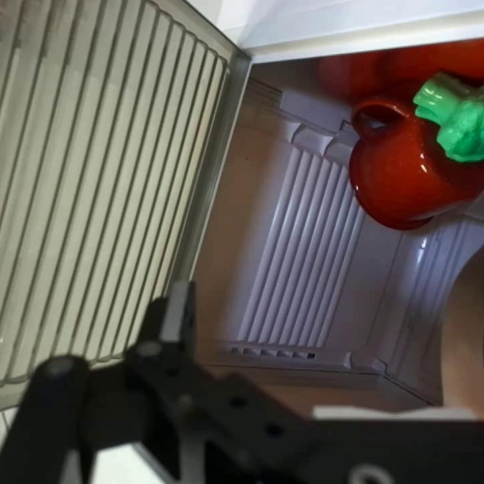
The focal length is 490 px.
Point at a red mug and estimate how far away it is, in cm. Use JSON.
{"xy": [412, 183], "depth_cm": 36.7}
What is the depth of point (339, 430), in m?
0.083
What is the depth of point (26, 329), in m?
0.233
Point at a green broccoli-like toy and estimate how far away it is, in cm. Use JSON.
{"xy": [472, 111], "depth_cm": 31.0}
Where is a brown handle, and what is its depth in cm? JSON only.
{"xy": [376, 101], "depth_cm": 36.0}
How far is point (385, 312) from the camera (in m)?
0.525
